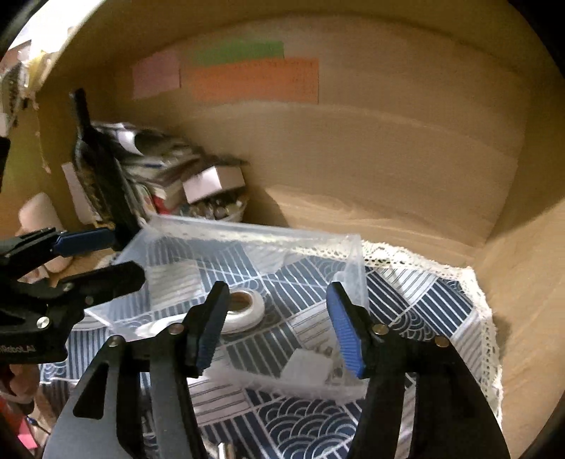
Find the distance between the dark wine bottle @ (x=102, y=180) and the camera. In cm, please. About 24.5 centimetres
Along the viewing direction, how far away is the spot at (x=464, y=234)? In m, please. About 0.252 metres
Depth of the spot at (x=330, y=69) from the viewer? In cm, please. About 20.8 centimetres
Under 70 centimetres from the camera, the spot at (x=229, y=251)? Yes
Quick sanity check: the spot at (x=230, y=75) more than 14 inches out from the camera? No
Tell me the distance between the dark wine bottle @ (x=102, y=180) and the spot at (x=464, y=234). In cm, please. About 56.8 centimetres
